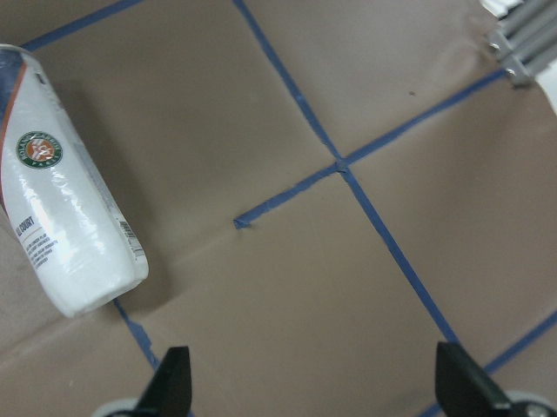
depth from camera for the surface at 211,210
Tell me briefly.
Along the camera's viewing axis, the surface at 211,210 is 35.5 cm out.
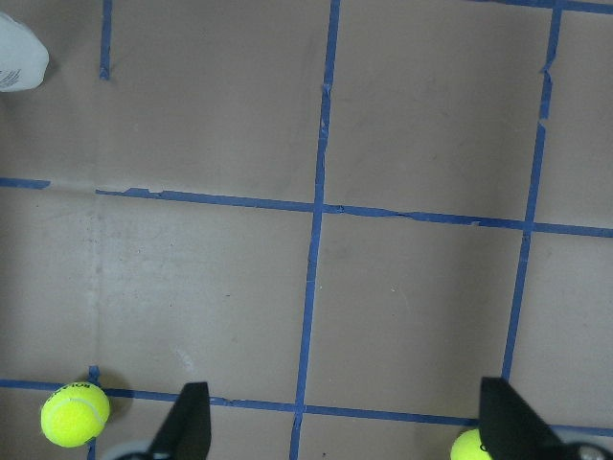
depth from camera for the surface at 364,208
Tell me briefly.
Along the camera's viewing axis, the surface at 364,208 is 49.2 cm out.
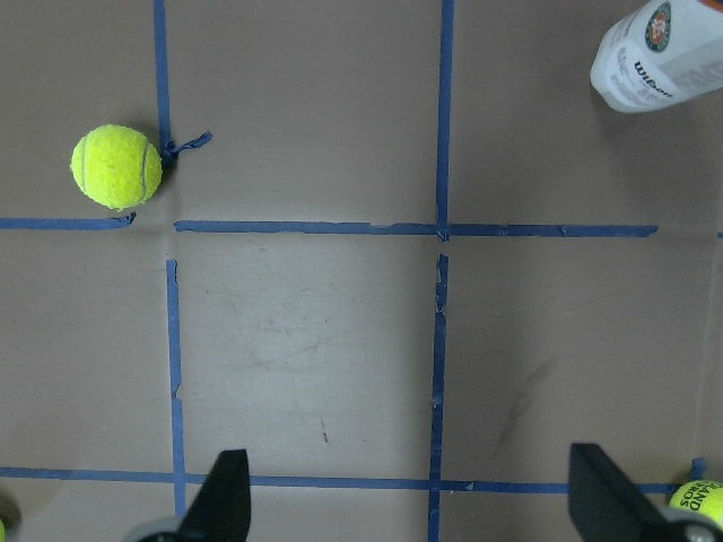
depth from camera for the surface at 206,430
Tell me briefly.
Along the camera's viewing axis, the surface at 206,430 is 48.7 cm out.
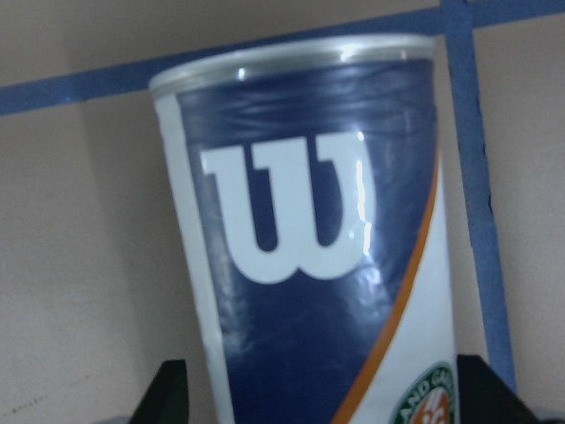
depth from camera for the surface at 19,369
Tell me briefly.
Along the camera's viewing axis, the surface at 19,369 is 16.9 cm out.
